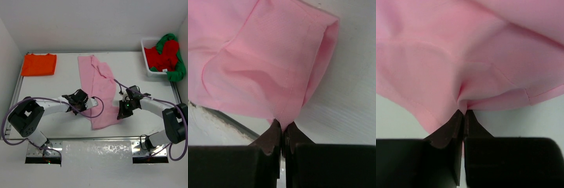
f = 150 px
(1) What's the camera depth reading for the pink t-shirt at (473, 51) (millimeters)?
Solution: roughly 118 mm
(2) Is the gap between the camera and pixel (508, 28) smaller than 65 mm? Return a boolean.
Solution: false
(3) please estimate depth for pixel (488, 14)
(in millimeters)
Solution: roughly 105 mm
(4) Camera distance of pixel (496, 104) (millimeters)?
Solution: roughly 134 mm
